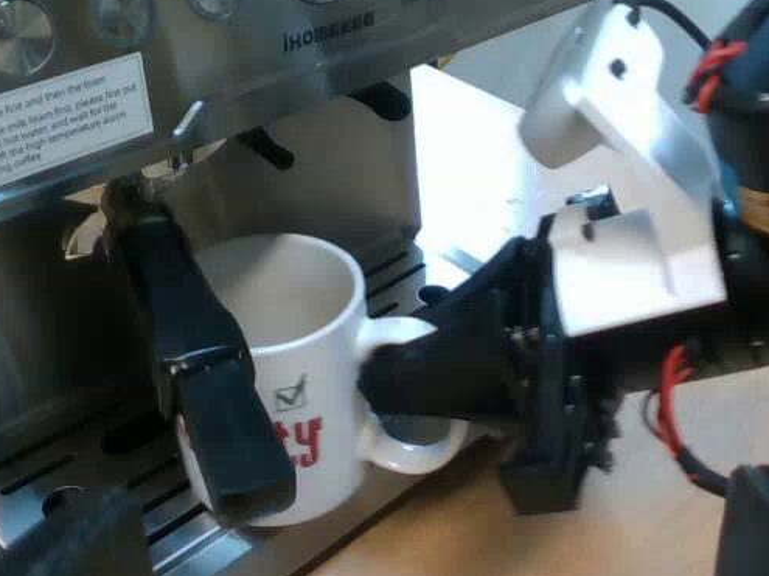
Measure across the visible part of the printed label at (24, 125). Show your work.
Physical size ≈ 2.4 cm
Edge pixels: (13, 90), (39, 173)
Size in pixels = √((39 - 13)² + (173 - 90)²) = 87 px
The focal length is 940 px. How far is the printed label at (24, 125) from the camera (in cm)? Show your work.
Distance from the camera = focal length × physical size / size in pixels = 940 × 2.4 / 87 = 25.9 cm
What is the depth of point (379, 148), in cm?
51.7
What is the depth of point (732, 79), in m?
0.248
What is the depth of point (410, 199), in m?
0.560
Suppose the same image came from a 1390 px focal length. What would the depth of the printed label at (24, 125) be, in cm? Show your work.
Distance from the camera = focal length × physical size / size in pixels = 1390 × 2.4 / 87 = 38.3 cm
